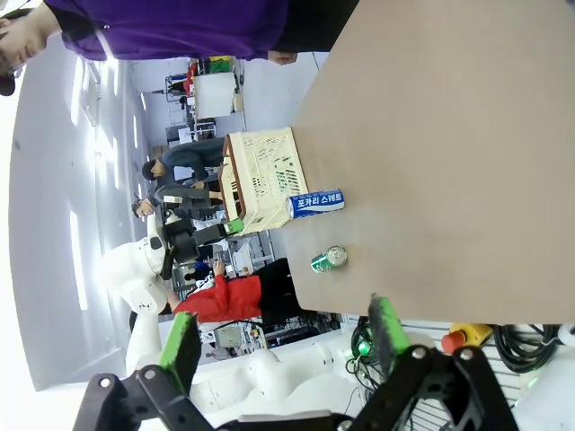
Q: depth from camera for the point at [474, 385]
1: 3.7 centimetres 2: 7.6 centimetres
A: 2: 7.6 centimetres
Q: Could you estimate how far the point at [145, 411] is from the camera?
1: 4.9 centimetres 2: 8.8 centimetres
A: 2: 8.8 centimetres
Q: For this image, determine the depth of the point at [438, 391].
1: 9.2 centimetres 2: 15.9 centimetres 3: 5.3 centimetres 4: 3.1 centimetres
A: 1: 9.2 centimetres
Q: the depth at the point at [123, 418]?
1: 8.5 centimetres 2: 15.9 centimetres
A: 1: 8.5 centimetres
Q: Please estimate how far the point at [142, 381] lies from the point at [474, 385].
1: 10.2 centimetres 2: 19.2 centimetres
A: 1: 10.2 centimetres
